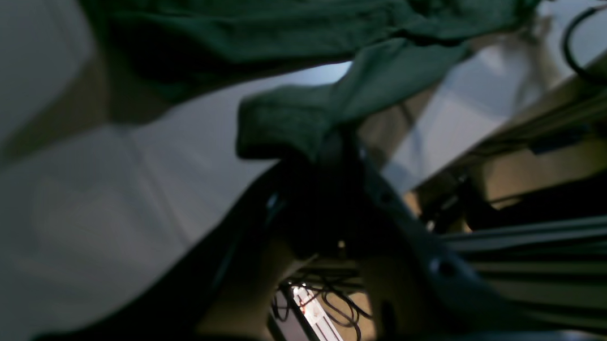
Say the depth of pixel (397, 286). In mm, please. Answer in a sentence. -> Measured from the camera, pixel (397, 286) is 70 mm away.
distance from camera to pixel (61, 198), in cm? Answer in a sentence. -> Measured from the camera, pixel (61, 198) is 21.8 cm away.
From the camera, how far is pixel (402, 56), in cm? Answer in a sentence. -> The range from the camera to pixel (402, 56) is 35.9 cm.
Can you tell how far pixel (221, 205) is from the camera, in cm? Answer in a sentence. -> Along the camera's viewing axis, pixel (221, 205) is 24.9 cm out.
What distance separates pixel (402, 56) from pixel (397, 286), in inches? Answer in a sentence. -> Measured in 3D, the distance from pixel (402, 56) to pixel (397, 286) is 13.6 in.
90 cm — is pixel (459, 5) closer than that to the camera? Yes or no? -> Yes.
